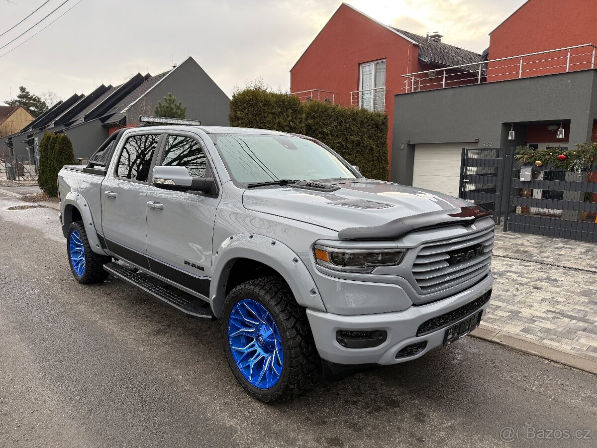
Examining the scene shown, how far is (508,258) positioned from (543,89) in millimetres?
7301

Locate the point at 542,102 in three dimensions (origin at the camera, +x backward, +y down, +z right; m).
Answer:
(-11.90, -3.41, 6.86)

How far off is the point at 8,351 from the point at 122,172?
1.97 metres

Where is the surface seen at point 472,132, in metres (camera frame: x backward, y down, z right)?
(-13.56, -2.93, 5.59)

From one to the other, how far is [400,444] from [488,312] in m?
2.58

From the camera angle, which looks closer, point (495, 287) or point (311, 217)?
point (311, 217)

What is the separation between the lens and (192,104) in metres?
29.1

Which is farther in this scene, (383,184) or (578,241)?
(578,241)

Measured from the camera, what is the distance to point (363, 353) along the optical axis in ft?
7.95

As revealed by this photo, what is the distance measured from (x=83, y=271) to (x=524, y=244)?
25.0ft

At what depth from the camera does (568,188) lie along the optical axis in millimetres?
8180

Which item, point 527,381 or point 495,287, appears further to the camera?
point 495,287

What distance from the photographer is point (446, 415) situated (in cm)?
283

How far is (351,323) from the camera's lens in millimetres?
2359

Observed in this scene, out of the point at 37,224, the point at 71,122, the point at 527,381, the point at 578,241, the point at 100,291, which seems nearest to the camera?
the point at 527,381

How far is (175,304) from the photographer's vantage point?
141 inches

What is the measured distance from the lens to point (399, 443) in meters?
2.55

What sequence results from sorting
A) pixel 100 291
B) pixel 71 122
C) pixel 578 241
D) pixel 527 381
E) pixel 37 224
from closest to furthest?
1. pixel 527 381
2. pixel 100 291
3. pixel 578 241
4. pixel 37 224
5. pixel 71 122

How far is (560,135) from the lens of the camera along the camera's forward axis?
12.3 meters

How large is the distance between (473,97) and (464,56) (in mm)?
9996

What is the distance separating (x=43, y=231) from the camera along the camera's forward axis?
374 inches

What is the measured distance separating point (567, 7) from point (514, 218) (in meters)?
9.33

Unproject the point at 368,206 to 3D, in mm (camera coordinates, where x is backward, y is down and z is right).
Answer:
(-2688, -112, 445)
